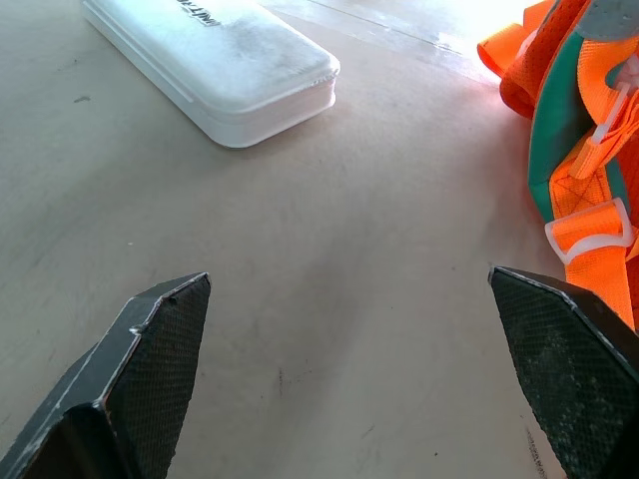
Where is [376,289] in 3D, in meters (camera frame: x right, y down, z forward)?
(0.023, 0.019, 0.146)

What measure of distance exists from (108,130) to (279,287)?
107 millimetres

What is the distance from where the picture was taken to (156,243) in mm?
144

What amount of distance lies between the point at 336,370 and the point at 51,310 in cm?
9.4

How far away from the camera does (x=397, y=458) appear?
0.114 meters

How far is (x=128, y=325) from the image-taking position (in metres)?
0.069

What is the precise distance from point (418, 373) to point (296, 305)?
47 mm

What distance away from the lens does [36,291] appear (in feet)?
0.421

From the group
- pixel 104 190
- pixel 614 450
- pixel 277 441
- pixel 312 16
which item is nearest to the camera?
pixel 614 450

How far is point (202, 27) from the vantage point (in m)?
0.186

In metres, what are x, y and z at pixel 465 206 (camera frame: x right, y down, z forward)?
(0.069, -0.015, 0.180)

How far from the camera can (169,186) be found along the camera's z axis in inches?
6.30

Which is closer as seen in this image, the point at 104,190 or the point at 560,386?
the point at 560,386

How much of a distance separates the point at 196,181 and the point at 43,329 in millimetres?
76

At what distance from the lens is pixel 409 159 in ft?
0.632

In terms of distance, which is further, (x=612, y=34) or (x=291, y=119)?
(x=291, y=119)

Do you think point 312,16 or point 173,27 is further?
point 312,16

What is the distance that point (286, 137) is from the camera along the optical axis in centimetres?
18.6

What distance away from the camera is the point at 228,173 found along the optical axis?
168mm

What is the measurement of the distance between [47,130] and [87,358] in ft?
0.489

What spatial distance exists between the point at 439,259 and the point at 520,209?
57 mm

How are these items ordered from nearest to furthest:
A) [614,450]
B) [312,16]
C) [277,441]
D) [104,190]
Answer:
[614,450]
[277,441]
[104,190]
[312,16]

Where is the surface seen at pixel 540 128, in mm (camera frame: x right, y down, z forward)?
(95, -46, 163)
